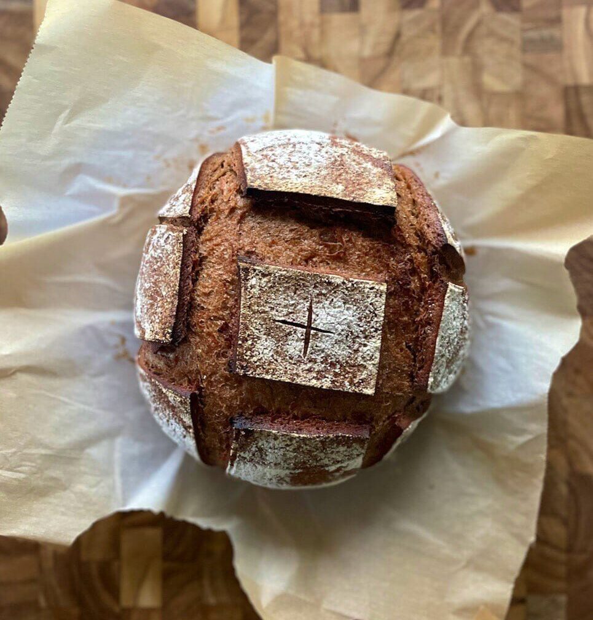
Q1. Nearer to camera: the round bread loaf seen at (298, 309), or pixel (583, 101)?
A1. round bread loaf seen at (298, 309)

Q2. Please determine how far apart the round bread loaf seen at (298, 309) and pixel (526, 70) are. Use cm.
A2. 26.8

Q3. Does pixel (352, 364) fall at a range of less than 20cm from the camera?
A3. No

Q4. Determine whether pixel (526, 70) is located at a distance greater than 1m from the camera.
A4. No

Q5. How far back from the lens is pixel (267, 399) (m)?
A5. 0.494

